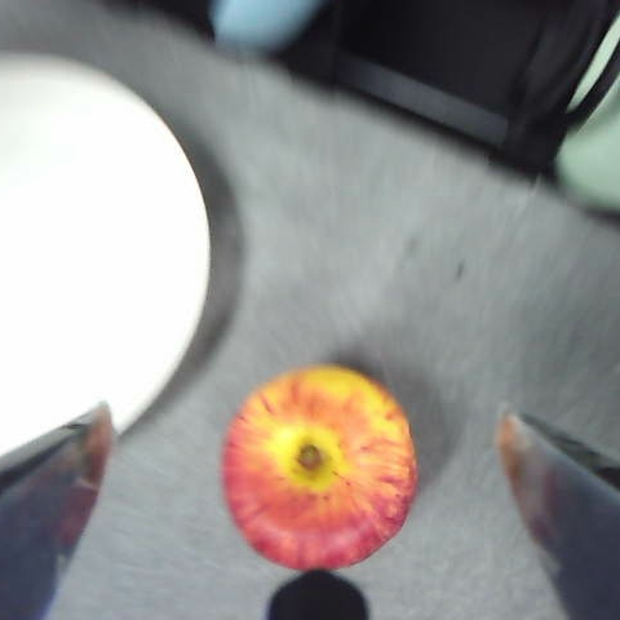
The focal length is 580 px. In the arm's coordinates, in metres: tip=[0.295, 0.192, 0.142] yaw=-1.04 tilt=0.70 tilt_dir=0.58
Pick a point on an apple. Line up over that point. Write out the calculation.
Apple: at (319, 465)
Where the gripper would land: (313, 447)
Error right in the picture ~ 0.002 m
Error up in the picture ~ -0.006 m
Picture right, in the arm's axes = (cos(yaw), sin(yaw)) = (cos(-1.04), sin(-1.04)) = (0.506, -0.862)
Picture up, in the arm's axes = (-sin(yaw), cos(yaw)) = (0.862, 0.506)
Move = error right * picture right + error up * picture up = 0.002 * (0.506, -0.862) + (-0.006) * (0.862, 0.506) = (-0.004, -0.005) m
Goal = tip + move = (0.295, 0.192) + (-0.004, -0.005) = (0.291, 0.187) m
Length of the move = sqrt((-0.004)**2 + (-0.005)**2) = 0.006 m
Lined up before the move (within 0.02 m)? 0.006 < 0.02, so yes
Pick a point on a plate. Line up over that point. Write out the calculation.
Plate: at (29, 258)
Where the gripper would land: (313, 447)
Error right in the picture ~ -0.137 m
Error up in the picture ~ 0.092 m
Picture right, in the arm's axes = (cos(yaw), sin(yaw)) = (cos(-1.04), sin(-1.04)) = (0.506, -0.862)
Picture up, in the arm's axes = (-sin(yaw), cos(yaw)) = (0.862, 0.506)
Move = error right * picture right + error up * picture up = -0.137 * (0.506, -0.862) + 0.092 * (0.862, 0.506) = (0.010, 0.165) m
Goal = tip + move = (0.295, 0.192) + (0.010, 0.165) = (0.305, 0.357) m
Length of the move = sqrt(0.010**2 + 0.165**2) = 0.165 m
Lined up before the move (within 0.02 m)? 0.165 >= 0.02, so no
